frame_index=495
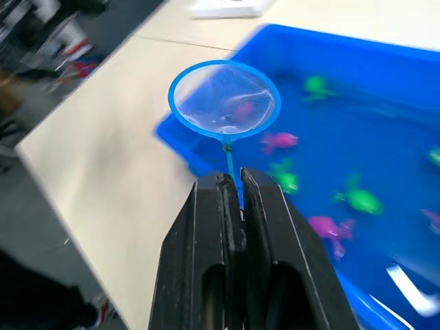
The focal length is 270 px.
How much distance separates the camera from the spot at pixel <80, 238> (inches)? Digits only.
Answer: 15.3
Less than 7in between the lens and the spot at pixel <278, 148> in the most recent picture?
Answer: No
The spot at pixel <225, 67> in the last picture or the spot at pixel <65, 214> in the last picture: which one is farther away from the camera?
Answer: spot at pixel <65, 214> in the last picture
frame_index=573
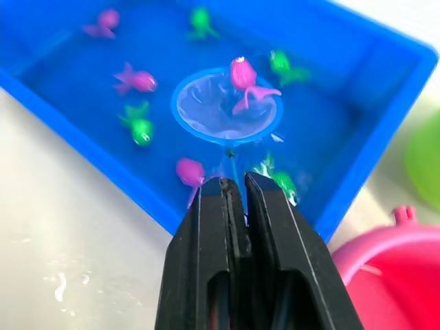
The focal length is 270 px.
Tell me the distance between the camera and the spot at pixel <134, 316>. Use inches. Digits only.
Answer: 7.7
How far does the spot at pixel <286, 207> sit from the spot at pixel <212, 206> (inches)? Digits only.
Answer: 0.7
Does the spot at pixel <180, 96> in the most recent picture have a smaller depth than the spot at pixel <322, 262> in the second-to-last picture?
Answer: No
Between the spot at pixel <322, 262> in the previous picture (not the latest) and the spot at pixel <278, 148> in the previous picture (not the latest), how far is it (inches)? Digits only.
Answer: 9.5
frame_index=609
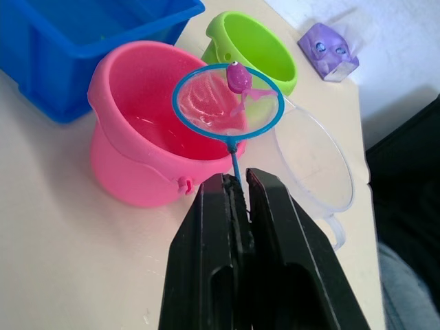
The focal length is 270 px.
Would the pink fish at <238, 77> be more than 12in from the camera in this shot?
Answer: No
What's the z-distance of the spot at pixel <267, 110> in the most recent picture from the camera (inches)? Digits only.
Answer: 7.4
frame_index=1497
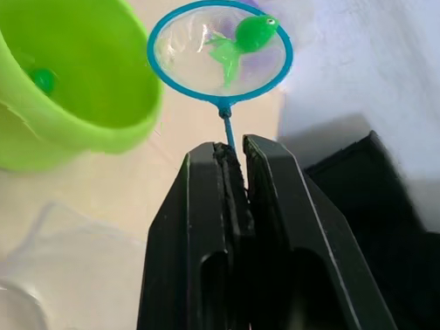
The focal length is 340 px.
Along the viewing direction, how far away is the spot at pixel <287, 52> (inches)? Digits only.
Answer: 6.9
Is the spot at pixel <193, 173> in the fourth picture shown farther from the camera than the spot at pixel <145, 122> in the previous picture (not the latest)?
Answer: No
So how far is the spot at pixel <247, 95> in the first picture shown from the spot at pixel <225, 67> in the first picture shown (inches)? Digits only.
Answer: 1.1
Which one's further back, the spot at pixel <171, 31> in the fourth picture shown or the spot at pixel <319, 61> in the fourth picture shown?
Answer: spot at pixel <319, 61> in the fourth picture shown
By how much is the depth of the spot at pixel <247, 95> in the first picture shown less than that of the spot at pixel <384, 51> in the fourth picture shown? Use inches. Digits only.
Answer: 19.1
